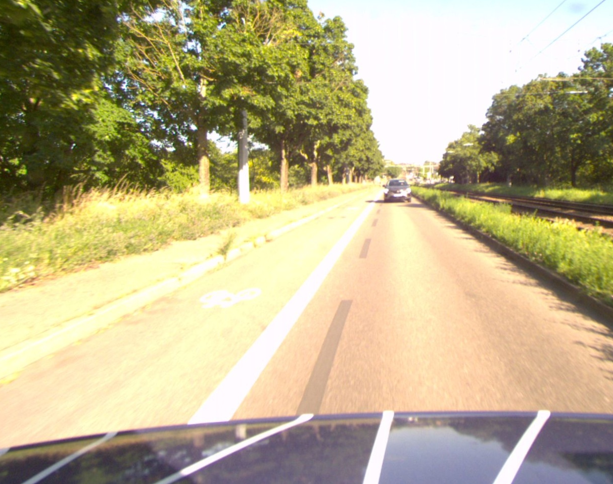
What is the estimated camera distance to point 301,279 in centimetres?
807

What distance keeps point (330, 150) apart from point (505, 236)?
40.2 metres

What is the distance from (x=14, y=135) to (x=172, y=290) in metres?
15.4

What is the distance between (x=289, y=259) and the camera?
10.2 meters

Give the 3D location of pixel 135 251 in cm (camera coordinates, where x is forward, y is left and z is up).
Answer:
(1007, 327, -12)

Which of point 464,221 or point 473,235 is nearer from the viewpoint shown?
point 473,235

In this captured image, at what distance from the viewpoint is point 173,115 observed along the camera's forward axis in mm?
19269

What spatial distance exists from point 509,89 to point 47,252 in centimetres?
5763

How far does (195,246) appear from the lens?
11.9 meters

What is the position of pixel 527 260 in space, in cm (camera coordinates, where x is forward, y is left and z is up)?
(747, -382, -35)

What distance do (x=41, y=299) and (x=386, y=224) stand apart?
11.0 meters

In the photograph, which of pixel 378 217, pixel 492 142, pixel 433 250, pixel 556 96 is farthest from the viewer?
pixel 492 142

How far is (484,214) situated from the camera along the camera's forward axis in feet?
44.1

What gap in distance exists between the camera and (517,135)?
47187 mm

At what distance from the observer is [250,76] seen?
52.9 feet

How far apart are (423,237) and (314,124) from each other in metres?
14.4

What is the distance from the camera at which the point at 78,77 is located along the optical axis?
8.63m

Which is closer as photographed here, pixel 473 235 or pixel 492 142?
pixel 473 235

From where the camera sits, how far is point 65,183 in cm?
2020

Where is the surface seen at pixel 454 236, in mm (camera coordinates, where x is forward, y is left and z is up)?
(12277, -4140, 140)

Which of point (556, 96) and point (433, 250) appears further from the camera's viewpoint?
point (556, 96)

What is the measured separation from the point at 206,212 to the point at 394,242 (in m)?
5.36

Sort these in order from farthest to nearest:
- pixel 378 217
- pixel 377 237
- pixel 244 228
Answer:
pixel 378 217
pixel 244 228
pixel 377 237
